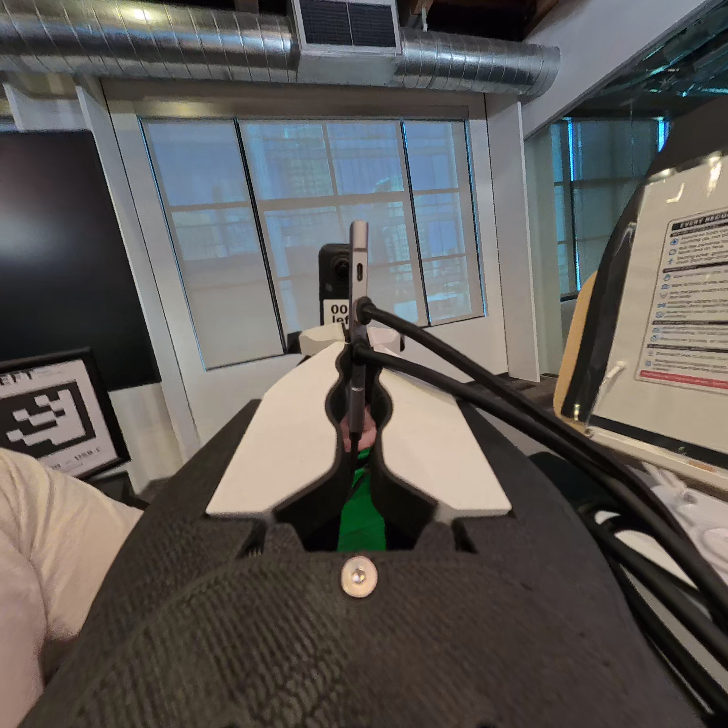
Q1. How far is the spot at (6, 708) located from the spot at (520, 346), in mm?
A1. about 3715 mm

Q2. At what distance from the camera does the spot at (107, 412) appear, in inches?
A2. about 30.3 in

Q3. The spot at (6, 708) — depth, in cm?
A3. about 21.5 cm

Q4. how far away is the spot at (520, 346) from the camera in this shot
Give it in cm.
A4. about 334.0 cm

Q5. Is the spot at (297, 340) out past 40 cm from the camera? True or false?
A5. false

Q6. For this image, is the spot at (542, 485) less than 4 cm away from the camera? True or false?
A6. false

